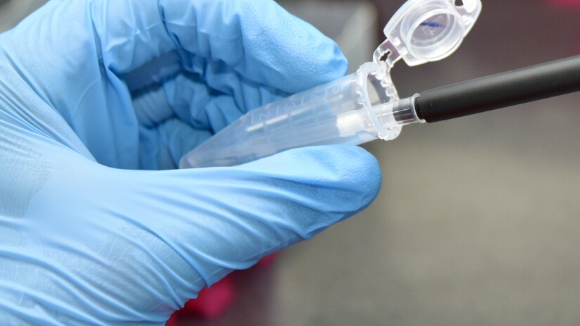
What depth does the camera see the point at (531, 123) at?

44.6 centimetres

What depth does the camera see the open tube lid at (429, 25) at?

29.0 centimetres

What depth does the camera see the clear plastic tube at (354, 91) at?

29.8 centimetres

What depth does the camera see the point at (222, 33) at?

30.8 centimetres

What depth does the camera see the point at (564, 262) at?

39.7 centimetres

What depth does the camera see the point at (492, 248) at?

40.3 centimetres

